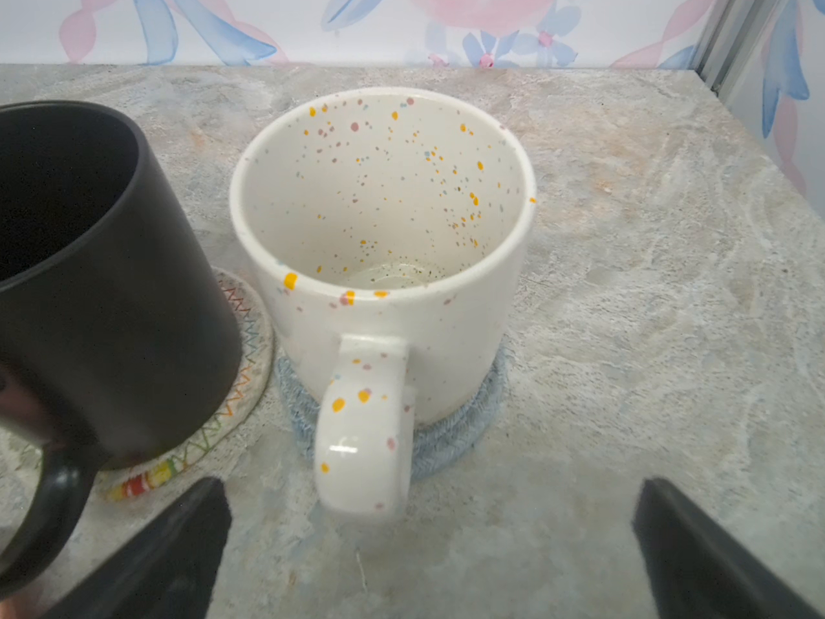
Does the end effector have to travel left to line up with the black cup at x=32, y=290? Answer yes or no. yes
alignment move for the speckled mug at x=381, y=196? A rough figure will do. left by 3cm, up by 3cm
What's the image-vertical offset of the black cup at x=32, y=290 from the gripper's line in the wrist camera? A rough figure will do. up by 3cm
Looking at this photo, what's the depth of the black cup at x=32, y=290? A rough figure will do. 10cm
